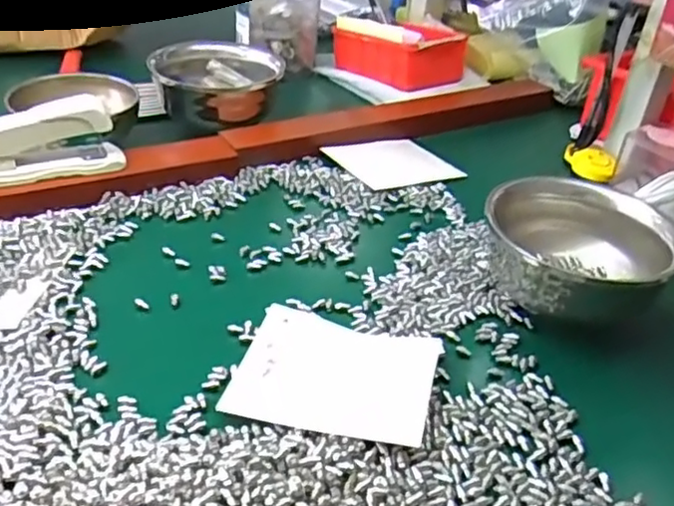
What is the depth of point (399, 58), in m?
0.748
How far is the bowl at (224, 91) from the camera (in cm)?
65.5
